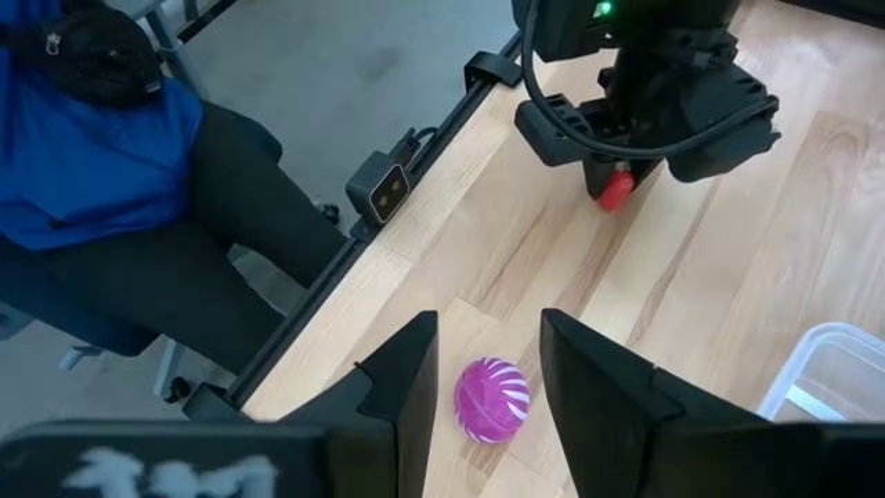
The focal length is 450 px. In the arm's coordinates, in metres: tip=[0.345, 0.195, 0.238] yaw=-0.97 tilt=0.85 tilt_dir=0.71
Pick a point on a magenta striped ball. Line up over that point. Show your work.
Magenta striped ball: at (492, 396)
Spot straight below the gripper: (495, 424)
Error right in the picture ≈ 0.000 m
Error up in the picture ≈ 0.017 m
Picture right, in the arm's axes = (cos(yaw), sin(yaw)) = (cos(-0.97), sin(-0.97)) = (0.565, -0.825)
Picture up, in the arm's axes = (-sin(yaw), cos(yaw)) = (0.825, 0.565)
Move = error right × picture right + error up × picture up = 0.000 × (0.565, -0.825) + 0.017 × (0.825, 0.565) = (0.014, 0.010) m
Goal = tip + move = (0.345, 0.195) + (0.014, 0.010) = (0.359, 0.205) m
Distance to move = √(0.014² + 0.010²) = 0.017 m
Already lined up (within 0.02 m)? 0.017 < 0.02, so yes
